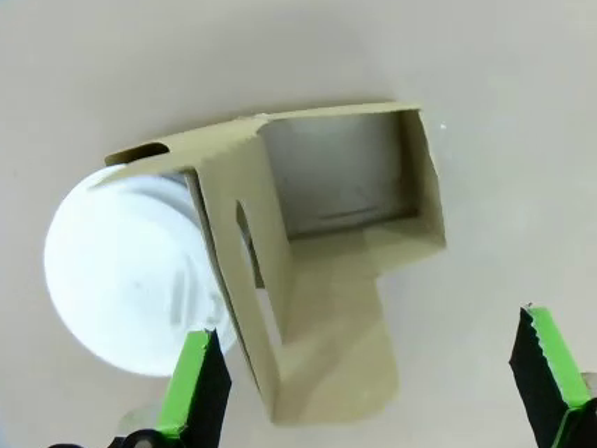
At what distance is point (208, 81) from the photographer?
352mm

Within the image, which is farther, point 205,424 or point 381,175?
point 381,175

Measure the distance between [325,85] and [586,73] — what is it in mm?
203

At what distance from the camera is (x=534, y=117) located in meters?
0.343

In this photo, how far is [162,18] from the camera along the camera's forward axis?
1.125 feet

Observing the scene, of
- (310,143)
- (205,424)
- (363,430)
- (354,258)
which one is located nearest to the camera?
(205,424)

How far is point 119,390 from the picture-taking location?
0.409 metres

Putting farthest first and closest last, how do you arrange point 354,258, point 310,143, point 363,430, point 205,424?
point 363,430
point 310,143
point 354,258
point 205,424

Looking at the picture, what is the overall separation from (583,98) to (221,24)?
28.0 centimetres

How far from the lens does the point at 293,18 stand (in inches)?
13.35

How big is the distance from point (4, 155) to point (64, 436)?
0.869 ft

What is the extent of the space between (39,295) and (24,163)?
11.1cm

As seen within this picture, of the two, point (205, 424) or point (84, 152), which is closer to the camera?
point (205, 424)

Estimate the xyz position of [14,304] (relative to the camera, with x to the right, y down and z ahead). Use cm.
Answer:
(-25.3, 7.3, 39.8)

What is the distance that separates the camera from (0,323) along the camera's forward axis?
40.3 cm

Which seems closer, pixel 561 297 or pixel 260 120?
pixel 260 120

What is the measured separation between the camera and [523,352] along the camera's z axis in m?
0.119

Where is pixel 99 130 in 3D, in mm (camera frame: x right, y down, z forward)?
(-153, -70, 363)

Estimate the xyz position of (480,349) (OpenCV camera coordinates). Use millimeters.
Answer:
(146, 103, 384)

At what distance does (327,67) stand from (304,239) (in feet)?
0.409

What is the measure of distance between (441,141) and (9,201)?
1.152 feet

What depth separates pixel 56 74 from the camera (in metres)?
0.355

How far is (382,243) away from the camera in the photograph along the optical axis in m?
0.331
